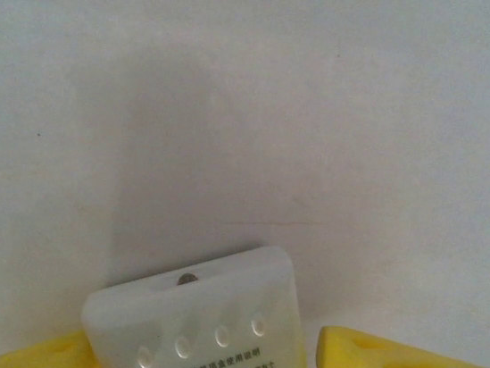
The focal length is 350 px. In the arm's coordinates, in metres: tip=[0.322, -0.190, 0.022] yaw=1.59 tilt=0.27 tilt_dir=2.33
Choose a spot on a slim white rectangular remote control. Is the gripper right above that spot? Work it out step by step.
Slim white rectangular remote control: at (197, 344)
Going straight down, the gripper lands at: (212, 344)
Error right in the picture: about -0.006 m
Error up in the picture: about 0.010 m
Picture right, in the arm's axes = (cos(yaw), sin(yaw)) = (cos(1.59), sin(1.59)) = (-0.019, 1.000)
Picture up, in the arm's axes = (-sin(yaw), cos(yaw)) = (-1.000, -0.019)
Move = error right * picture right + error up * picture up = -0.006 * (-0.019, 1.000) + 0.010 * (-1.000, -0.019) = (-0.010, -0.006) m
Target = tip + move = (0.322, -0.190) + (-0.010, -0.006) = (0.312, -0.196) m
Length of the move = sqrt((-0.010)^2 + (-0.006)^2) = 0.012 m
Lined up (within 0.02 m)? 0.012 < 0.02, so yes
